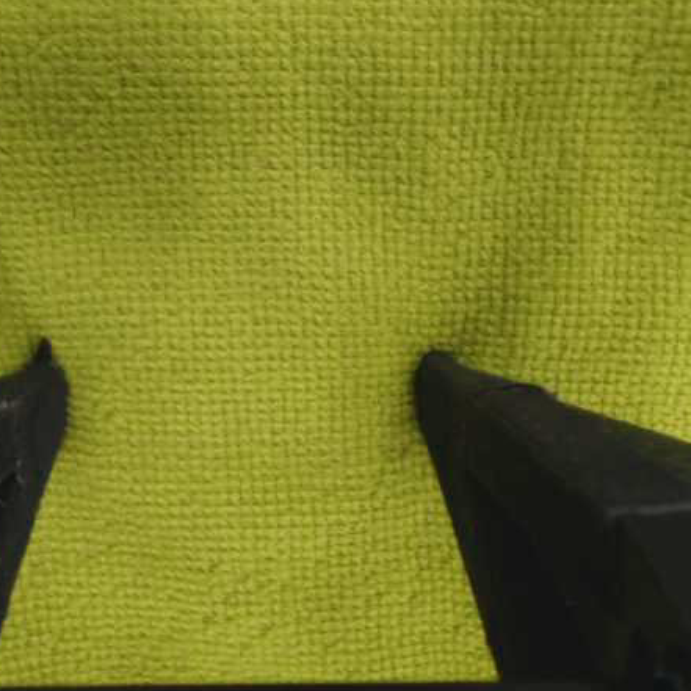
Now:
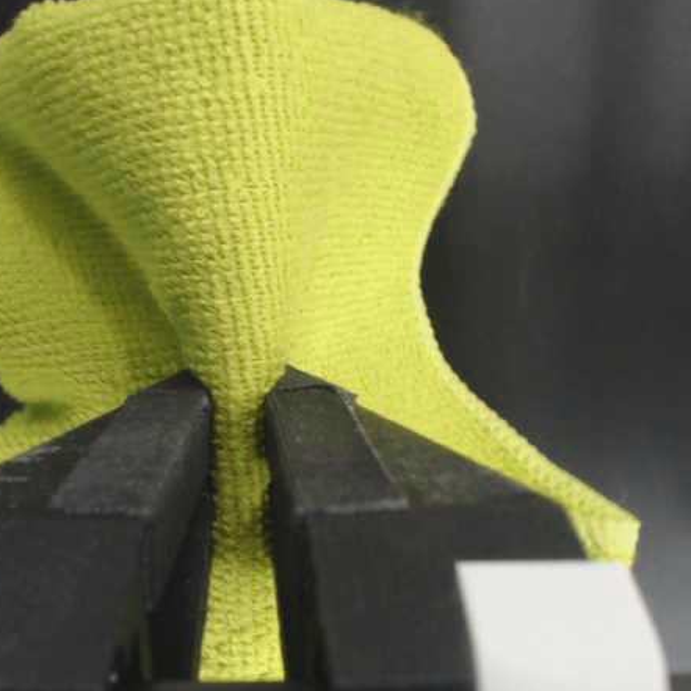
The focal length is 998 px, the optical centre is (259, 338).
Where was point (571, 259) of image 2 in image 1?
out of view
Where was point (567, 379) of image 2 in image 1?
out of view
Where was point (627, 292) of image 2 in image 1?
out of view
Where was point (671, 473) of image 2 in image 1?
out of view
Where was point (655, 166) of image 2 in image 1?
out of view
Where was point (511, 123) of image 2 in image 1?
out of view
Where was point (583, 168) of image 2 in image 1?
out of view
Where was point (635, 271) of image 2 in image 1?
out of view
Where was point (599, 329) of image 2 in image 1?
out of view
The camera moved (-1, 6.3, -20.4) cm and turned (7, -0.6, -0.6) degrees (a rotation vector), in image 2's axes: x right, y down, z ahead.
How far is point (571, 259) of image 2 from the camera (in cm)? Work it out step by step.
Match in image 1: out of view, so can't triangulate
Depth ≈ 32.1 cm
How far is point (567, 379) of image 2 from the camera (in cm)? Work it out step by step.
Match in image 1: out of view, so can't triangulate
Depth ≈ 32.4 cm
